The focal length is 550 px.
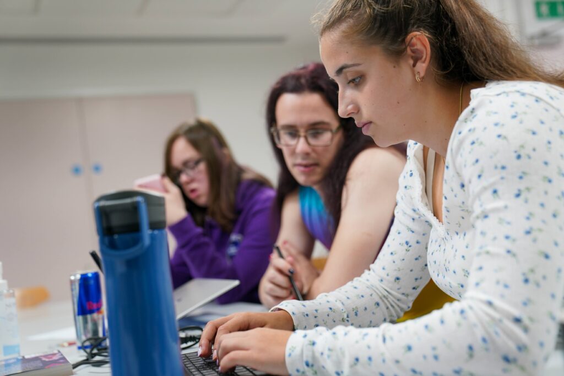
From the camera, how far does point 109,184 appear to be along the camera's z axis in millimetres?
4094

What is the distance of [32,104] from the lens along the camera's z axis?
3.96m

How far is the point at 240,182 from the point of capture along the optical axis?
2.15 meters

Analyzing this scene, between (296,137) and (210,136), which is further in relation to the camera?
(210,136)

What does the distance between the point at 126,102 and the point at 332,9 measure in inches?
139

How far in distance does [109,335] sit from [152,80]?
3865 millimetres

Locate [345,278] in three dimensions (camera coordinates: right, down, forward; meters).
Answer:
(0.14, 0.20, 1.22)

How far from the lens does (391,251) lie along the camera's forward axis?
41.6 inches

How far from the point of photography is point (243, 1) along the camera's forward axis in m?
3.54

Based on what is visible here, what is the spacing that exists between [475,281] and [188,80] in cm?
404

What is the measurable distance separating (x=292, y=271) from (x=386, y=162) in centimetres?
35

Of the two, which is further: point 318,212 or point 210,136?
point 210,136

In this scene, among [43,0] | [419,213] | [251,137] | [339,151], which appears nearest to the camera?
[419,213]

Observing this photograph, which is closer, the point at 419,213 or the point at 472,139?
the point at 472,139

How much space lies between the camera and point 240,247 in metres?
1.92

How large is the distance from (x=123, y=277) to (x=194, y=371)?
8.8 inches

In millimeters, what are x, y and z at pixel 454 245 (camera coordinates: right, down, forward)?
(277, 93, 886)

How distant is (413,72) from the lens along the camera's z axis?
857 mm

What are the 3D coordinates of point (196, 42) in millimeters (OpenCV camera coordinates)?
(-676, -1155, 4395)

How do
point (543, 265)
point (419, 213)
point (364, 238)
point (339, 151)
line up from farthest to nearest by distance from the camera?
1. point (339, 151)
2. point (364, 238)
3. point (419, 213)
4. point (543, 265)

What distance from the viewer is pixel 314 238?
171 cm

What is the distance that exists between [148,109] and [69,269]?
1321 mm

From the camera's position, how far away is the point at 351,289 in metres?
1.05
